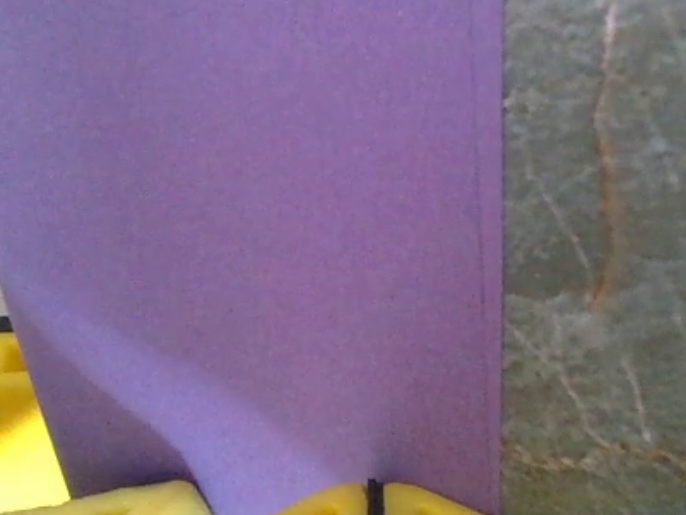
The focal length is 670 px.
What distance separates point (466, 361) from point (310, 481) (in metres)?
0.037

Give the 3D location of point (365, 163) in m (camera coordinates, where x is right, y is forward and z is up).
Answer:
(0.003, 0.075, 0.011)

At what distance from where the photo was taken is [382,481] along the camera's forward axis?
3.55 inches

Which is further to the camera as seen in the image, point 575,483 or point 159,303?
point 159,303

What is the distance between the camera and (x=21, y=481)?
0.142 meters

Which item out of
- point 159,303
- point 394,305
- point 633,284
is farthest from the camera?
point 159,303

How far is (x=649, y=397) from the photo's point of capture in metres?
0.058

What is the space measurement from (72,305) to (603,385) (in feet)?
0.274

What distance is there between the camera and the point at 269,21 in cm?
7.8

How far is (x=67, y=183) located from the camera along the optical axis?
0.333ft

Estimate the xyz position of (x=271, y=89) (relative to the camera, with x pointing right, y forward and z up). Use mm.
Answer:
(-8, 81, 20)

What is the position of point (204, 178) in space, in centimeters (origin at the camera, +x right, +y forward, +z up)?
(-1.8, 9.0, 1.0)

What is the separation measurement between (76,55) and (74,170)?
0.055 ft

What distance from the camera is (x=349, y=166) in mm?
77

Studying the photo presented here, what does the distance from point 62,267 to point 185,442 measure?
0.112 feet

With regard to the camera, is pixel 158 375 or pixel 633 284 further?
pixel 158 375

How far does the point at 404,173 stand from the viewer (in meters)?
0.072

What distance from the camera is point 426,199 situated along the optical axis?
0.071 metres

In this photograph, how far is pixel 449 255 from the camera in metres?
0.071

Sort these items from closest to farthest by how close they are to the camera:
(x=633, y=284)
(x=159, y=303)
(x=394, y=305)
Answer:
(x=633, y=284) < (x=394, y=305) < (x=159, y=303)

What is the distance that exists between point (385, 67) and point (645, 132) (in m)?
0.028

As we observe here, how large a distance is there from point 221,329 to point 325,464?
0.024 meters

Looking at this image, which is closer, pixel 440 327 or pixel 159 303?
pixel 440 327
